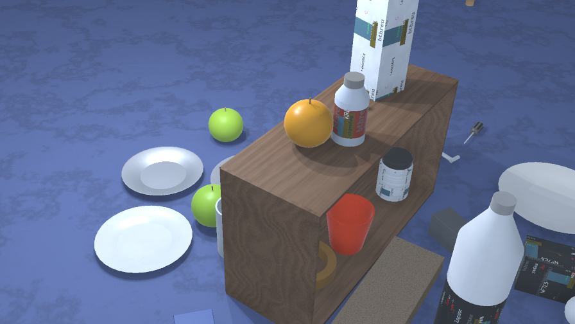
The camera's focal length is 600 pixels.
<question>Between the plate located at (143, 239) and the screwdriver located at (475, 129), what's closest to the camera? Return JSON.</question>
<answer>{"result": "plate"}</answer>
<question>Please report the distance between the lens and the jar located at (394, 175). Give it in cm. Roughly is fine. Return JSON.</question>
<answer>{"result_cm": 118}</answer>
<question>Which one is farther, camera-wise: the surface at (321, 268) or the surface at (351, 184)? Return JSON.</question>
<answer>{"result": "surface at (321, 268)"}</answer>
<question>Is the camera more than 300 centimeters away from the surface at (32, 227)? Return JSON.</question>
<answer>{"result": false}</answer>
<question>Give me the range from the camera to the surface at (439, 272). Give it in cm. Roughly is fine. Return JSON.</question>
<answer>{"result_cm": 106}</answer>
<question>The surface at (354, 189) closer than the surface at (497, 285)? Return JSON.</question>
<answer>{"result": false}</answer>
